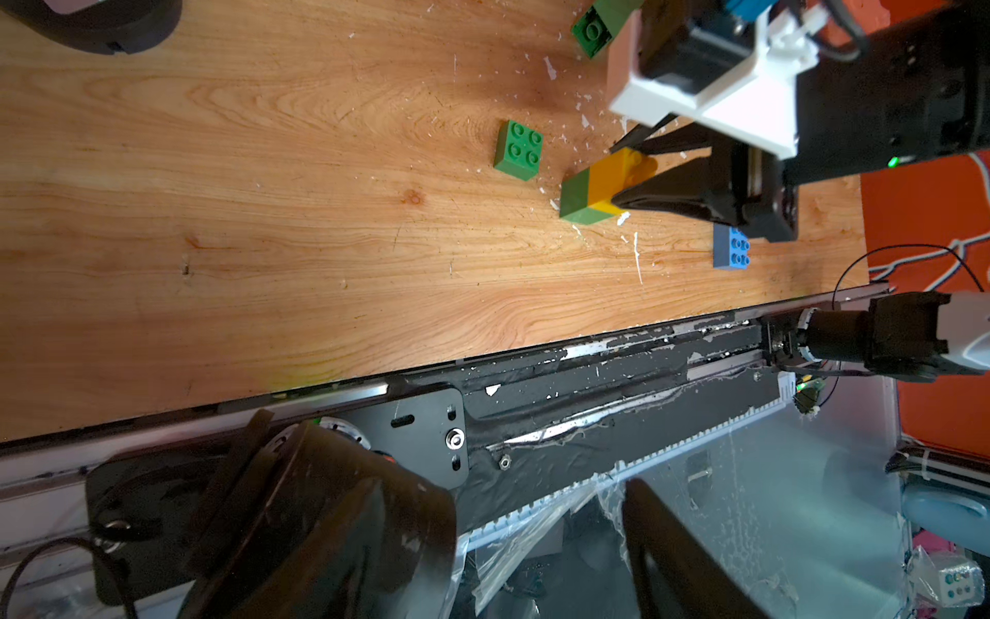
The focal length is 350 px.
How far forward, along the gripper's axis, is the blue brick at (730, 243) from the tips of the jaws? That'd be 12.0 in.
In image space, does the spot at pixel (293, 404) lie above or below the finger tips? In the image, the spot at pixel (293, 404) is above the finger tips.
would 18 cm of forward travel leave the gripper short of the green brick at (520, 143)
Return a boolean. True
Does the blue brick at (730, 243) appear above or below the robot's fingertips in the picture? In the picture, the blue brick at (730, 243) is above the robot's fingertips.
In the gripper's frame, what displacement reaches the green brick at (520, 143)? Using the gripper's own axes, the move from the fingertips to the green brick at (520, 143) is 0.6 in right, 2.7 in up and 9.1 in forward.
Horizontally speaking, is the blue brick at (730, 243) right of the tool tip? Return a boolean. True
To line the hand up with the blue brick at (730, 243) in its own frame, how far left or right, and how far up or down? The sideways and vertical offset from the gripper's axis to the blue brick at (730, 243) is 10.0 in right and 1.3 in down.
